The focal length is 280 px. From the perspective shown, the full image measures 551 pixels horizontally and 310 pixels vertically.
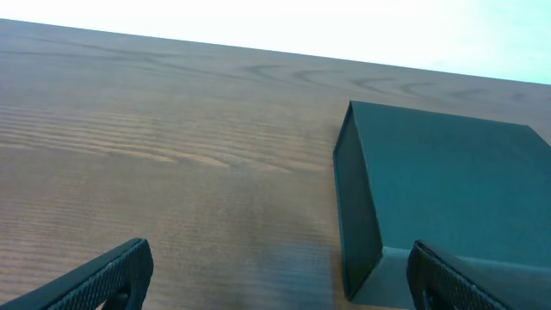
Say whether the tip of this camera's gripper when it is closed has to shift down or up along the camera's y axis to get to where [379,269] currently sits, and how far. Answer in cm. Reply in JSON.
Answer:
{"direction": "down", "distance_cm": 4.3}

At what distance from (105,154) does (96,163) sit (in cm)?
1.4

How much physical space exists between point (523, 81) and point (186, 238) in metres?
0.787

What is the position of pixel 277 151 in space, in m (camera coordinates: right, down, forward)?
(0.000, -0.004, 0.353)

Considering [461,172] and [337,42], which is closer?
[461,172]

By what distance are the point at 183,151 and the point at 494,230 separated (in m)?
0.305

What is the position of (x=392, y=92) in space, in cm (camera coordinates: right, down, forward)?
(21.0, -11.5, 51.1)

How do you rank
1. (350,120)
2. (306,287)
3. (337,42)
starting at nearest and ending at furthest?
(306,287), (350,120), (337,42)

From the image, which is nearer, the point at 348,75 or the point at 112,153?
the point at 112,153

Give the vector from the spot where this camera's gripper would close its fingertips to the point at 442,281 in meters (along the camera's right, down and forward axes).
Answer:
(0.046, 0.001, -0.020)

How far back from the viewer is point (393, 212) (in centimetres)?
19.6

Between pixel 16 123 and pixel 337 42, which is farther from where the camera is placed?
pixel 337 42

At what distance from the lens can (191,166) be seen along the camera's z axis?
0.316m

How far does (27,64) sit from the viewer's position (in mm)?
437

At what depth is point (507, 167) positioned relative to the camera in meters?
0.247

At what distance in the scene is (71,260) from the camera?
22.5 centimetres

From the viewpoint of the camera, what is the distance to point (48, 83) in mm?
403

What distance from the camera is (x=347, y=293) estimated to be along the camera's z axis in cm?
23.0

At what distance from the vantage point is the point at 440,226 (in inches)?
7.52

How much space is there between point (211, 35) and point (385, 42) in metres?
0.364

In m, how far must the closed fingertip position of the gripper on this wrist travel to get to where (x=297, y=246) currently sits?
0.172

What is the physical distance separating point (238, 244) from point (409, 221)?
145mm

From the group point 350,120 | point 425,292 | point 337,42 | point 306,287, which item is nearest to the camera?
point 425,292

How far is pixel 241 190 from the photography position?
0.982 feet

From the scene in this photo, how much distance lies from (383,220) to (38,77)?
0.511 meters

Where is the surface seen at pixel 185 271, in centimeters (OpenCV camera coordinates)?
(-7.6, 9.6, 23.0)

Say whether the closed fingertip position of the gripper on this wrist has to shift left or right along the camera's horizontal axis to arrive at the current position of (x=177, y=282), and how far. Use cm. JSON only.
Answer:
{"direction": "left", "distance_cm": 7.9}
